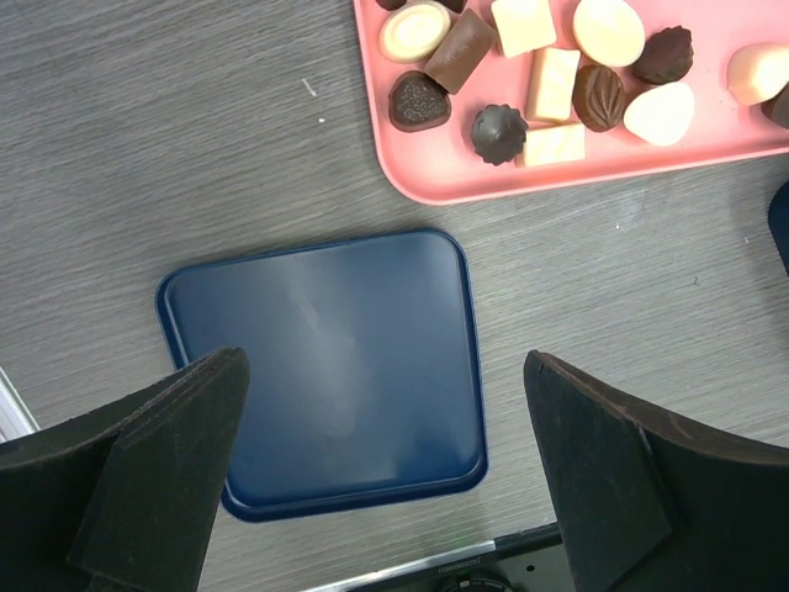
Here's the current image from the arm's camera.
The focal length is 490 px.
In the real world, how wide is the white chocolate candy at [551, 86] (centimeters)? 2.1
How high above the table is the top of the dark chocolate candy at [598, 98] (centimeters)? 1.8
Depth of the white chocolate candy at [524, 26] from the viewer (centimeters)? 23.7
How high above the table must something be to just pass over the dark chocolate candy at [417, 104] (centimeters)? 1.9
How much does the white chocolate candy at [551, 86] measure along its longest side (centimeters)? 3.4
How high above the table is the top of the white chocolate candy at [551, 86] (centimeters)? 1.7
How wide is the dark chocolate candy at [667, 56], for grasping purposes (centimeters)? 2.4
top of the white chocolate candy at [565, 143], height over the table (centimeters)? 1.7
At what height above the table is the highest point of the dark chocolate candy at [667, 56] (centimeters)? 2.5
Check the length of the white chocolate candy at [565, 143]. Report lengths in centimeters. 3.3
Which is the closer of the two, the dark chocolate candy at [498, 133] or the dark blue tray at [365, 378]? dark chocolate candy
